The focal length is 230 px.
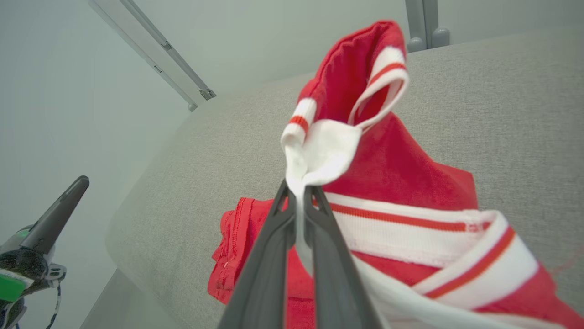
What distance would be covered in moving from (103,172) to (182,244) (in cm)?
68.3

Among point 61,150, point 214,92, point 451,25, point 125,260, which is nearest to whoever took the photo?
point 125,260

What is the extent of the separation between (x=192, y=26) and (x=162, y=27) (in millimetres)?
172

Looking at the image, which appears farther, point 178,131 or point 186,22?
point 186,22

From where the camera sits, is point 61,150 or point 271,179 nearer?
point 271,179

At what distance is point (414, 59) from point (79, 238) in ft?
3.476

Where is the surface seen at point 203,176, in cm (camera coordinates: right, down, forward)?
(-16.1, 2.5, 40.5)

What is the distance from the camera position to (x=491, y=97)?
23.2 cm

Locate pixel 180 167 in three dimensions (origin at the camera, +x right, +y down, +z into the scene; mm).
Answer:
(-238, 8, 475)

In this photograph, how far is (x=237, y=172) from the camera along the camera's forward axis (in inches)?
14.19

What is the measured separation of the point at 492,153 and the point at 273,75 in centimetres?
80.3

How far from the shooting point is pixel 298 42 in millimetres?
718

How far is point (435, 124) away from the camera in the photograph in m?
0.242

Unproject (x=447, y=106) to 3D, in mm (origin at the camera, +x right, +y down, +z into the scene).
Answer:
(176, -64, 249)

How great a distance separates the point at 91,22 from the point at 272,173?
0.978 meters

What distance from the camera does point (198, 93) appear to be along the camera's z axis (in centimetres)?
113.8

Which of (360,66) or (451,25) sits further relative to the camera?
(451,25)

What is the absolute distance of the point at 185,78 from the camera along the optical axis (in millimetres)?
1077

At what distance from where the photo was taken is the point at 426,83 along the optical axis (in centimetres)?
28.8

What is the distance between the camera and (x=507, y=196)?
17.4 cm

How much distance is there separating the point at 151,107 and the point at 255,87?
635 millimetres

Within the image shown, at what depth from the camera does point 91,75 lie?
764mm

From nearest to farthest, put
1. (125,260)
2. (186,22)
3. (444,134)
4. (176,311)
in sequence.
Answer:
(444,134), (176,311), (125,260), (186,22)
